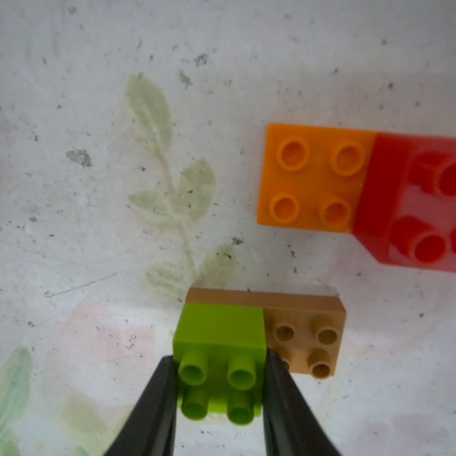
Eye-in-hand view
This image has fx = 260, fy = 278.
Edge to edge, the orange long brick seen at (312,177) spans 3.1cm.
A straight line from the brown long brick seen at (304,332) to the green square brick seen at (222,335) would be 3.6cm long.
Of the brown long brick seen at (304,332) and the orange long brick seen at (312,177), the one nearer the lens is the orange long brick.
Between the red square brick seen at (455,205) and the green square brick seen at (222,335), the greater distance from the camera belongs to the green square brick.
